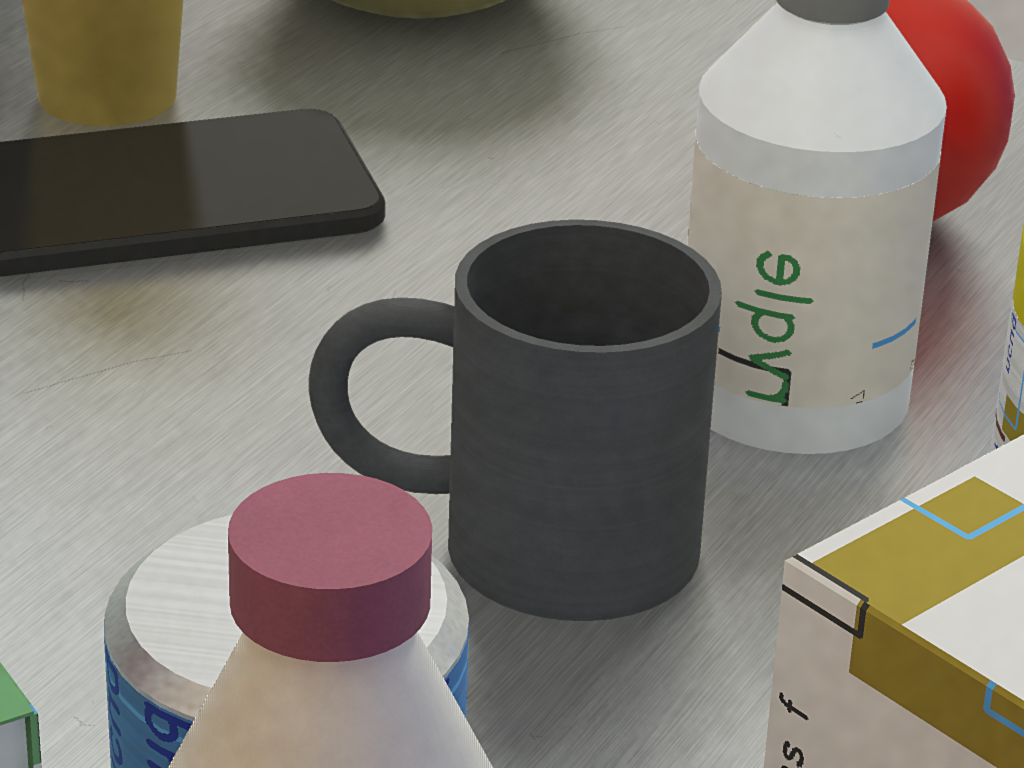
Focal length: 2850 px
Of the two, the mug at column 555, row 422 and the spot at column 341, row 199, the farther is the spot at column 341, row 199.
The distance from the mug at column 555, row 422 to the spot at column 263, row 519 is 272 mm.
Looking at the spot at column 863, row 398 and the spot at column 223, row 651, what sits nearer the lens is the spot at column 223, row 651.
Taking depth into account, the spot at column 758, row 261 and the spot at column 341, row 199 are 175 mm apart.
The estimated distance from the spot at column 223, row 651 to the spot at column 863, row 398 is 319 mm.
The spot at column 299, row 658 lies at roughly 413 mm from the camera.
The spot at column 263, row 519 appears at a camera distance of 420 mm.
